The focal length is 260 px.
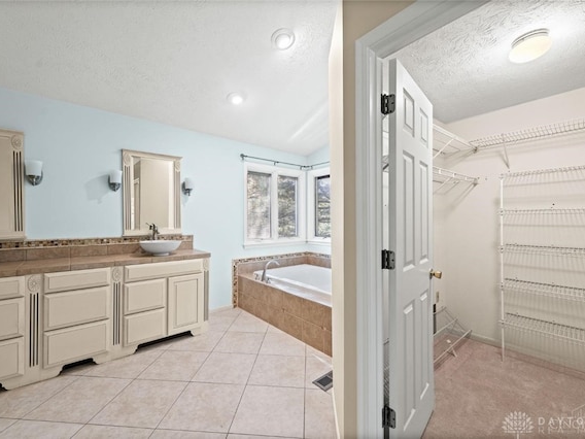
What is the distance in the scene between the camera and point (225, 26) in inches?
74.3

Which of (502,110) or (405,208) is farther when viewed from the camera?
(502,110)

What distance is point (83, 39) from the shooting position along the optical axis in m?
1.87

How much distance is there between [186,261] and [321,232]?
231cm

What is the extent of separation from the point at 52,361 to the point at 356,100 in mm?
2851

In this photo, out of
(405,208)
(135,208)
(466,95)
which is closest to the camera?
(405,208)

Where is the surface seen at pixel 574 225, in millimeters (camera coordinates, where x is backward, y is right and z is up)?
(-2223, 2382, -47)

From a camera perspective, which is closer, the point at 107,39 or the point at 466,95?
the point at 107,39

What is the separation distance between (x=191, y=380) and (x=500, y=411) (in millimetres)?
2195

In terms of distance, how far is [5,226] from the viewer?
216 cm

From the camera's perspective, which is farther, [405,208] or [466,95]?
[466,95]

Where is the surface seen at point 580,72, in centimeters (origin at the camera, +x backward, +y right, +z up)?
(-199, 218, 111)

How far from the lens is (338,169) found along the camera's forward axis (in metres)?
1.45

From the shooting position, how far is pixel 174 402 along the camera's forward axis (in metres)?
1.75

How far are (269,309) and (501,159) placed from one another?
9.58 feet

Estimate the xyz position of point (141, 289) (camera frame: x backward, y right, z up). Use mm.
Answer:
(-2387, -1424, -654)

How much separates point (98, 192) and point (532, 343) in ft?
14.7

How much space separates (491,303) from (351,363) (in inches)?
88.9

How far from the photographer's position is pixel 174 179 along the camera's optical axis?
10.1 ft

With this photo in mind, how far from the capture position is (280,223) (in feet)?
13.8

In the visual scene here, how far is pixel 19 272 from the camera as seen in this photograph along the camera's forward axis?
1.86 metres

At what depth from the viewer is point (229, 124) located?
313 cm

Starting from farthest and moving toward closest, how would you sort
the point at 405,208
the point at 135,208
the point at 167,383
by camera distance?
the point at 135,208 > the point at 167,383 > the point at 405,208
